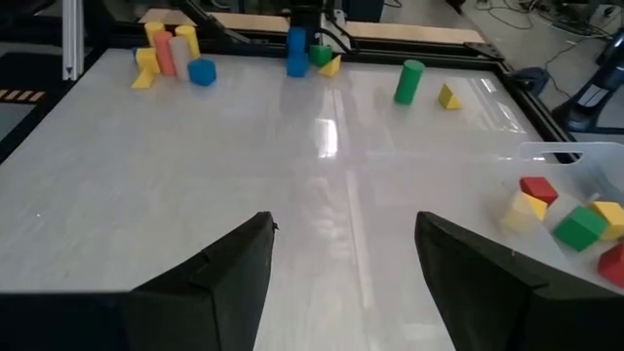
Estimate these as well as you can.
**Shove the green cylinder located at x=412, y=71 away from the red block located at x=536, y=186: does it go right or left in this picture?**
left

**In pixel coordinates with the origin at the top-left and y increasing downward, which has the larger y value: the red block located at x=536, y=186 or the green cylinder located at x=412, y=71?**
the red block

**If you extend the line from the green cylinder located at x=412, y=71 through the red block located at x=536, y=186 beyond the red block located at x=536, y=186, does it keep heading left or right horizontally?**
right

**Viewed upside down, would the yellow block located at x=607, y=209 look lower in the photo than the green cylinder located at x=412, y=71?**
no

**Turned upside down, would this picture show the yellow block located at x=607, y=209 on the gripper's left?**
yes

